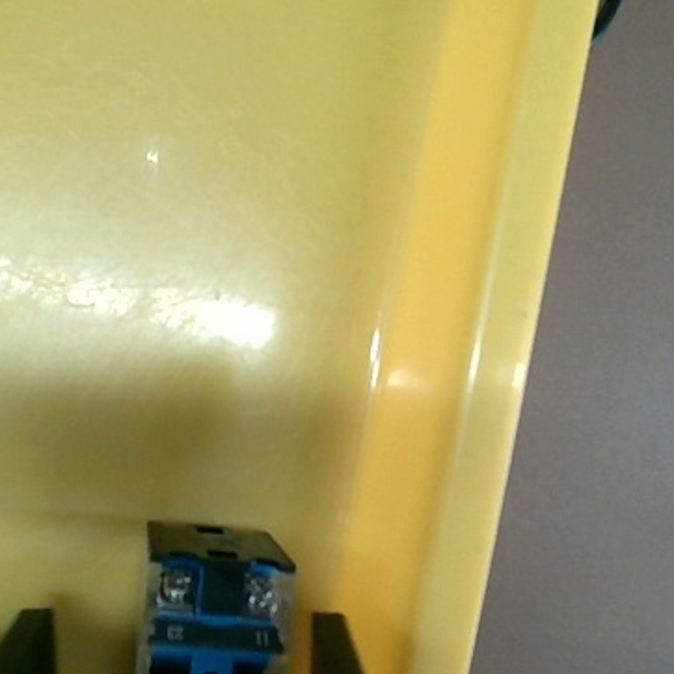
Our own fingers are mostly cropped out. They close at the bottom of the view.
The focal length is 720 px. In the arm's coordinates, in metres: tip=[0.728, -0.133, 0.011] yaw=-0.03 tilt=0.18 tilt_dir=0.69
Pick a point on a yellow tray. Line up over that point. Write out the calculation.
Yellow tray: pixel (40, 246)
Going straight down, the gripper lands at: (186, 651)
Error right in the picture ≈ -0.033 m
Error up in the picture ≈ 0.093 m
Picture right, in the arm's axes = (cos(yaw), sin(yaw)) = (cos(-0.03), sin(-0.03)) = (1.000, -0.030)
Picture up, in the arm's axes = (-sin(yaw), cos(yaw)) = (0.030, 1.000)
Move = error right × picture right + error up × picture up = -0.033 × (1.000, -0.030) + 0.093 × (0.030, 1.000) = (-0.030, 0.094) m
New position = tip + move = (0.728, -0.133) + (-0.030, 0.094) = (0.698, -0.039) m
Distance to move = √((-0.030)² + 0.094²) = 0.099 m
Lined up before moving (within 0.02 m)? 0.099 ≥ 0.02, so no
